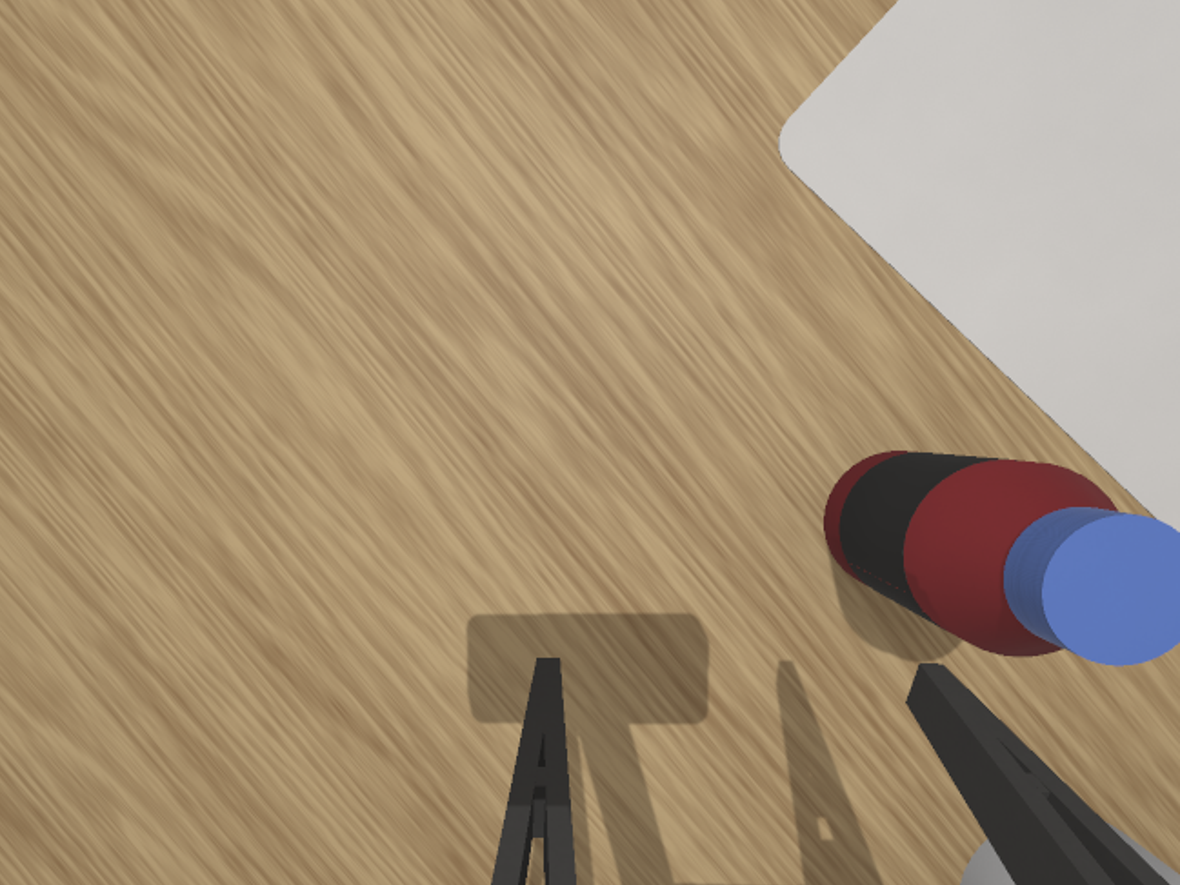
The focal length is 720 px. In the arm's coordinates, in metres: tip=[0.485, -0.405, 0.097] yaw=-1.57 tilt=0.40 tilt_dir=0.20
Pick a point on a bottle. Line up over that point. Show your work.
Bottle: pixel (1010, 555)
Going straight down, the gripper lands at: (663, 562)
Gap right in the image: about 0.061 m
Gap up in the image: about 0.020 m
Image right, in the arm's axes = (cos(yaw), sin(yaw)) = (cos(-1.57), sin(-1.57)) = (0.001, -1.000)
Image up, in the arm's axes = (-sin(yaw), cos(yaw)) = (1.000, 0.001)
Move = gap right * image right + gap up * image up = 0.061 * (0.001, -1.000) + 0.020 * (1.000, 0.001) = (0.020, -0.061) m
Target = tip + move = (0.485, -0.405) + (0.020, -0.061) = (0.505, -0.466) m
Length of the move = sqrt(0.020^2 + (-0.061)^2) = 0.064 m
Lined up already (within 0.02 m)? 0.064 >= 0.02, so no
